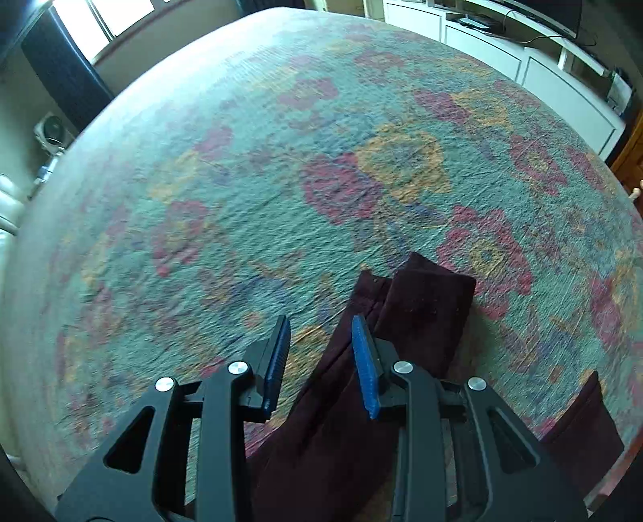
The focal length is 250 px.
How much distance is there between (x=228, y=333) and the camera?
0.390 ft

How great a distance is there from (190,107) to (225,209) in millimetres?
219

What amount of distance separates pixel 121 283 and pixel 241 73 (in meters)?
0.295

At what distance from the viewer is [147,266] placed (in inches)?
5.92

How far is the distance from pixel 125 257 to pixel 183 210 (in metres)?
0.073

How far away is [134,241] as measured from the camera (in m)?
0.166

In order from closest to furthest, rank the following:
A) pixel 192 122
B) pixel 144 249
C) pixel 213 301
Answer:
pixel 213 301 < pixel 144 249 < pixel 192 122

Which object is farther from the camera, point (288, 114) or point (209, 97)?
point (209, 97)

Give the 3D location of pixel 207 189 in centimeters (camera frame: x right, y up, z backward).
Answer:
(-8.3, 5.0, -16.3)

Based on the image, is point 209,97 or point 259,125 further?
point 209,97

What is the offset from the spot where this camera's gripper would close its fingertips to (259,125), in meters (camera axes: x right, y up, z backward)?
(-0.052, 0.147, -0.051)

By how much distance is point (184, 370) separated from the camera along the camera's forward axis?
11.6 centimetres

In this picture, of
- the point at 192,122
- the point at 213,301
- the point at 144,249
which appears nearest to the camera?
the point at 213,301

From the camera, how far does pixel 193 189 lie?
0.167 m

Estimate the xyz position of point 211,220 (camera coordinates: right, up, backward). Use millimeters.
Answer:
(-72, 25, -150)

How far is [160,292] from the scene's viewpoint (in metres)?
0.138

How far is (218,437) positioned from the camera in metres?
0.043

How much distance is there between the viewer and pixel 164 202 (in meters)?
0.172

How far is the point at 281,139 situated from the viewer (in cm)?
16.6

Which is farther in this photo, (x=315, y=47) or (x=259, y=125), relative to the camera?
(x=315, y=47)

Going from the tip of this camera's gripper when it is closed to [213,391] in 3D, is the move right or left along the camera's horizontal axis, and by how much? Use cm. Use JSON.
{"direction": "left", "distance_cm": 3.2}

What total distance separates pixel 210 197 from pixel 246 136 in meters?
0.063

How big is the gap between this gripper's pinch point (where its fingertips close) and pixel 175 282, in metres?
0.097

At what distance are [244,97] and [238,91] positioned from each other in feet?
0.089

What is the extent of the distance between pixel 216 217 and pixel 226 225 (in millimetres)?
13

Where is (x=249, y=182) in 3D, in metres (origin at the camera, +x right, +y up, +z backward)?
(-0.047, 0.050, -0.154)

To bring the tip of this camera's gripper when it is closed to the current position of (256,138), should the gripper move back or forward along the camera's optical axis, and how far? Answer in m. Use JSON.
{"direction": "forward", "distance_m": 0.044}
